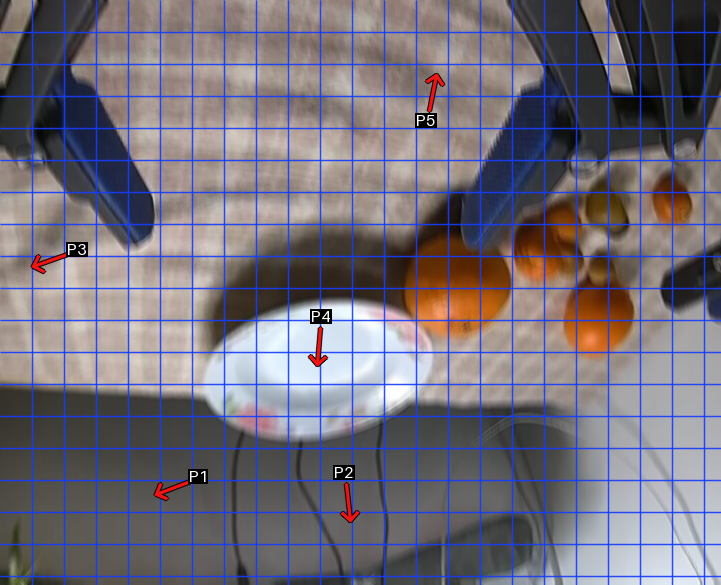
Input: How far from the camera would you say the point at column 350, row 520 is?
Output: 429 millimeters
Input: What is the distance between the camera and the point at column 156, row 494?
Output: 360 millimeters
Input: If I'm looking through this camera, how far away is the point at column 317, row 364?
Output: 326 millimeters
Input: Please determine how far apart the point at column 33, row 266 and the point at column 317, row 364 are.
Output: 232 millimeters
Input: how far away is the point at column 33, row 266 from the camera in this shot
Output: 198 millimeters
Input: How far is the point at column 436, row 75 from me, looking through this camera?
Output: 188 millimeters
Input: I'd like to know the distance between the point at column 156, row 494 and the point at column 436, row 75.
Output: 459 millimeters
